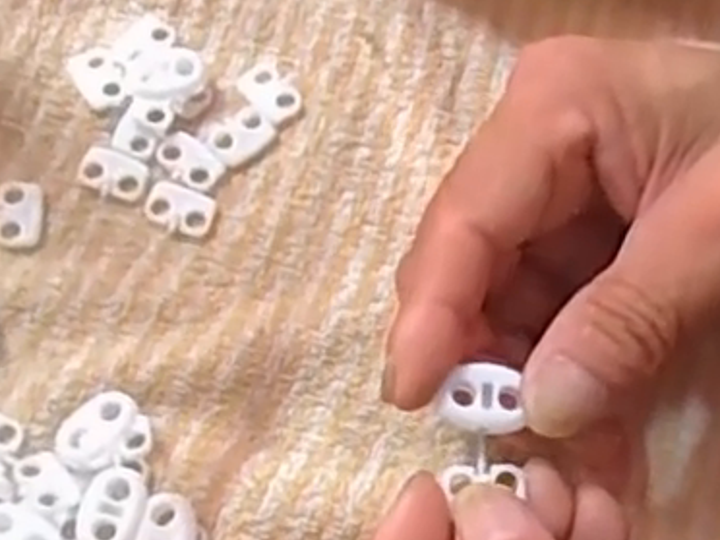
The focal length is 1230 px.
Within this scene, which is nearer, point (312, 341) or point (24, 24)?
point (312, 341)

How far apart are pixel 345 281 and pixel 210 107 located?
6.4 centimetres

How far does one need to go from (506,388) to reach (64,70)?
16.0 cm

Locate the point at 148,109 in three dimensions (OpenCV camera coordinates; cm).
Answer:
(-5.8, -4.4, 33.7)

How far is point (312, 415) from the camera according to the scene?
0.32 m

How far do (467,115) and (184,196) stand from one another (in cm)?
8.3

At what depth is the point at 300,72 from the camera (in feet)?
1.16

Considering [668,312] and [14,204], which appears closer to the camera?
[668,312]

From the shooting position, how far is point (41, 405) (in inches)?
12.06

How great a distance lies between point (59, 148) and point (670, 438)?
0.18 meters

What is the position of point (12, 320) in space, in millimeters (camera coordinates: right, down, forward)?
(-90, 13, 316)

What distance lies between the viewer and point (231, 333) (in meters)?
0.32

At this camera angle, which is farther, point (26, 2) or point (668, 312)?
point (26, 2)

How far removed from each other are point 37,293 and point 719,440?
0.590ft

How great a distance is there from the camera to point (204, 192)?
13.16 inches

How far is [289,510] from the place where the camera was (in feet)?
0.98

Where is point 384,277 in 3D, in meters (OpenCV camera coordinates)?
(0.006, 0.002, 0.329)

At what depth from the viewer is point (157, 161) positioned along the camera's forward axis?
1.104ft

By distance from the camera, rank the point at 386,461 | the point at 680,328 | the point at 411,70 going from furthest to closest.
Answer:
the point at 411,70 > the point at 386,461 > the point at 680,328

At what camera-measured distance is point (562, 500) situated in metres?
0.27

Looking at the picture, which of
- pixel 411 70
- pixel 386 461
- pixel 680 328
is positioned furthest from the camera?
pixel 411 70

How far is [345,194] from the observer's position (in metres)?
0.34
